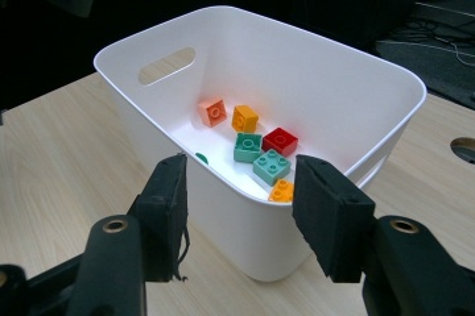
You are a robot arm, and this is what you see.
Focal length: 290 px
[request] In which direction, left or right, would the white bin @ (323,91) need to slide to be horizontally centred in this wrist-camera image?
[reply] left
[request] Using the green square plastic brick @ (271,165) as the anchor, which vertical direction in the image is the white bin @ (323,91)? Answer up or down.
[reply] up
[request] Toward the orange-yellow brick @ (244,119): must the white bin @ (323,91) shift left or right in the frame?
[reply] left
